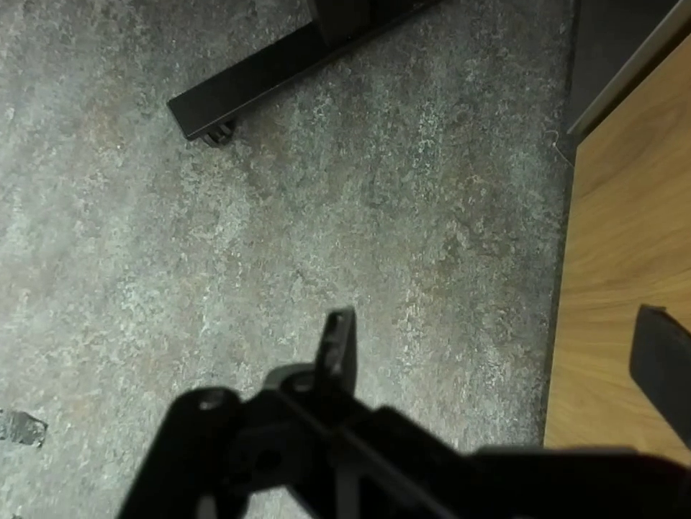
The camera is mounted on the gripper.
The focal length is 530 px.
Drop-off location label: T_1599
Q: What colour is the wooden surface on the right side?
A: It is a warm yellowish brown.
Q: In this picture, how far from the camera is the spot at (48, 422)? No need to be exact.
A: approximately 89 cm
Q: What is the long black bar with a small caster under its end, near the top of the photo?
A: It looks like the foot of a piece of wheeled furniture or a stand.
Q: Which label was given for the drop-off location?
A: T_1599
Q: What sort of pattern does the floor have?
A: It has a mottled, speckled pattern with lighter and darker flecks.
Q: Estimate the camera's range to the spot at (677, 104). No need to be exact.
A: approximately 46 cm
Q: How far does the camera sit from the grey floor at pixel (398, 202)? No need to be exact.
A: approximately 87 cm
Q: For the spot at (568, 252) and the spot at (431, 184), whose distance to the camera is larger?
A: the spot at (431, 184)
